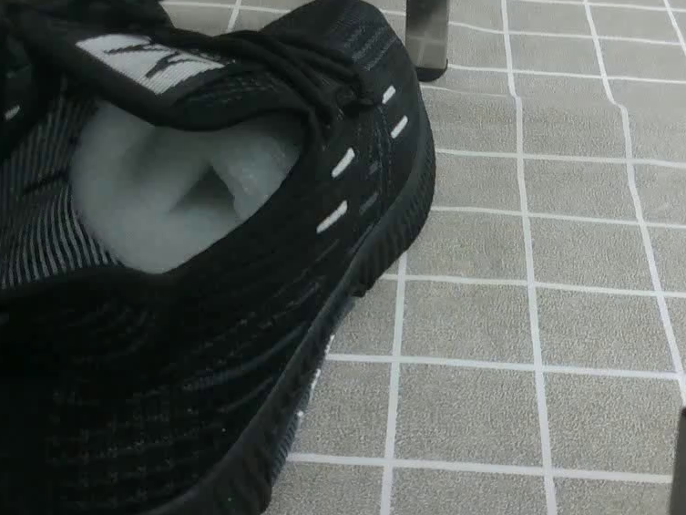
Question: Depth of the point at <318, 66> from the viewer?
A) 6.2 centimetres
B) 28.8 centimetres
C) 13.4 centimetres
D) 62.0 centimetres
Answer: B

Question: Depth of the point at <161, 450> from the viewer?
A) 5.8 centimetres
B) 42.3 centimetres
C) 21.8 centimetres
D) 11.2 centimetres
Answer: C

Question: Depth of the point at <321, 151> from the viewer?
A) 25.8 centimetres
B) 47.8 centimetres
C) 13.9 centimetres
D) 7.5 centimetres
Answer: A

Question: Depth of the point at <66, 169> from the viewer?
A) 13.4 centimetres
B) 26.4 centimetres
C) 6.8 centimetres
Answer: B

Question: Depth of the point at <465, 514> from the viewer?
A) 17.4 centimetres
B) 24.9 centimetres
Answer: B

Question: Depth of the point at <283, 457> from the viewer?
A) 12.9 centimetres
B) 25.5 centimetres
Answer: B

